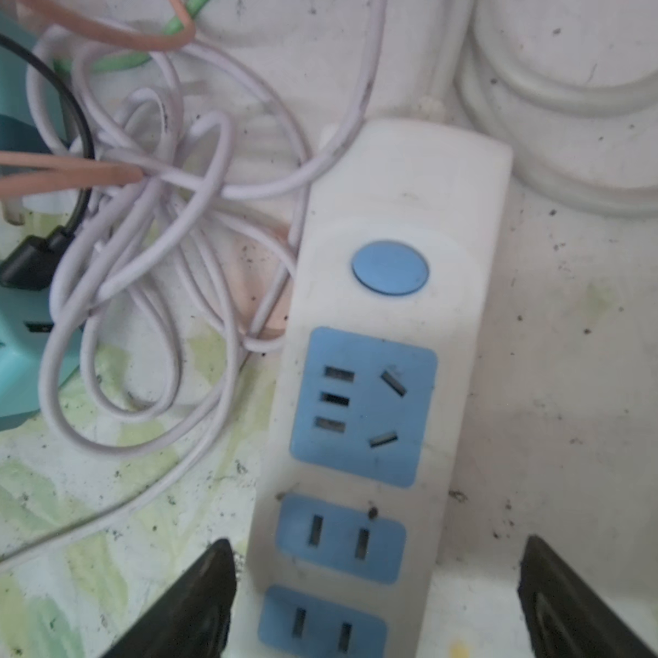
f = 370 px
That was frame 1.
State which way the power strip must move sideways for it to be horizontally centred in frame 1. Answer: left
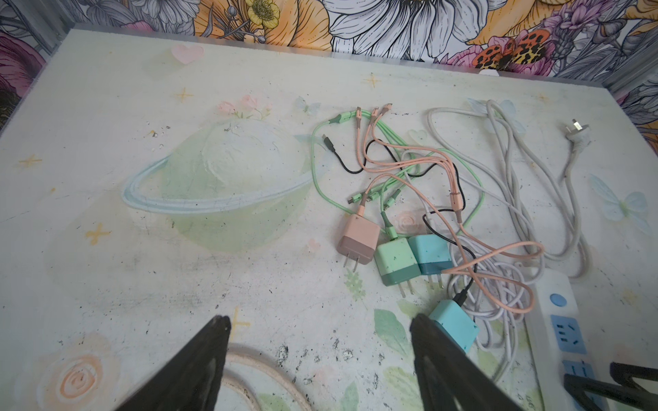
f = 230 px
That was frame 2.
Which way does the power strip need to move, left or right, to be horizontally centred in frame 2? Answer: left
